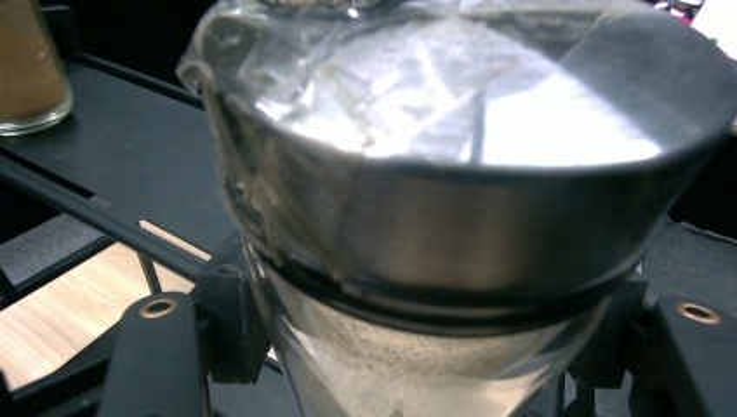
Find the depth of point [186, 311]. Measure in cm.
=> 6.6 centimetres
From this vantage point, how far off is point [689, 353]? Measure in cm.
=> 5.6 centimetres
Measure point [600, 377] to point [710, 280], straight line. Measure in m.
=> 2.439 metres
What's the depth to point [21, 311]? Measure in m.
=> 0.432 metres
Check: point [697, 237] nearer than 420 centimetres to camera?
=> yes
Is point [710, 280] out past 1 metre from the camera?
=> yes
